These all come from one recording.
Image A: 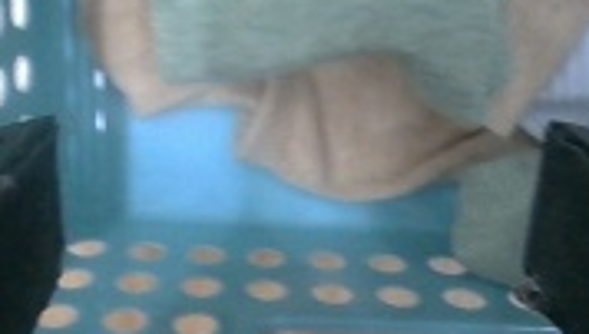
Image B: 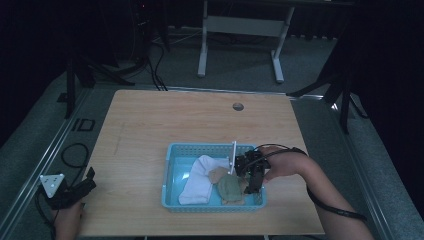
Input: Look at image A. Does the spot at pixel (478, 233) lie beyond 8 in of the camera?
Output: no
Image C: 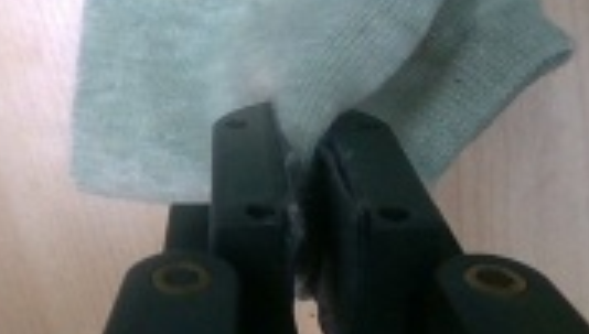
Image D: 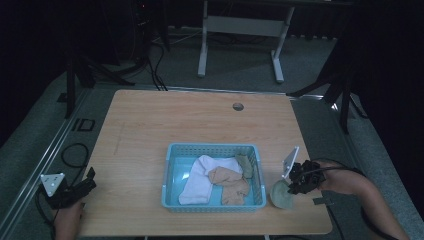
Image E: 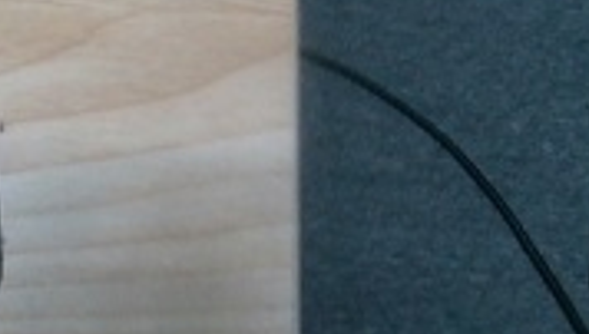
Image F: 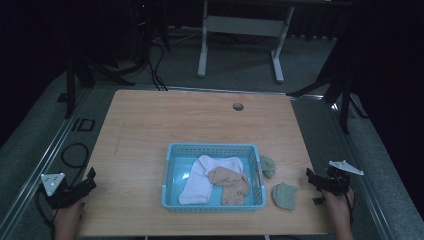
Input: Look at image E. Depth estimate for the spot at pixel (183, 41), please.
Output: ~6.0 in
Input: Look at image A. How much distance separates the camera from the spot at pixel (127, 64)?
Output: ~6.8 in
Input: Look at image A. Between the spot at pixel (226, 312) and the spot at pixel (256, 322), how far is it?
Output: ~0.3 in
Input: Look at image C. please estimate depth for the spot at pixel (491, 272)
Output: ~3.1 in
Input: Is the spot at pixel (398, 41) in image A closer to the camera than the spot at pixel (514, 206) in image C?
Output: yes
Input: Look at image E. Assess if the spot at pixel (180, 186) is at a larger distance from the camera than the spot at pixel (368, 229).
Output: no
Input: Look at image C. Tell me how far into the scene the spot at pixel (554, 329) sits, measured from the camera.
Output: ~2.7 in
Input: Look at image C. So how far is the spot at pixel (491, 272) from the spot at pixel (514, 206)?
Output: ~4.9 in
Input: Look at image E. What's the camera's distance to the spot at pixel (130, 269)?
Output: ~4.9 in
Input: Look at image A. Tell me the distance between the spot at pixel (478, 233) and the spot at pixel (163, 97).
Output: ~3.2 in
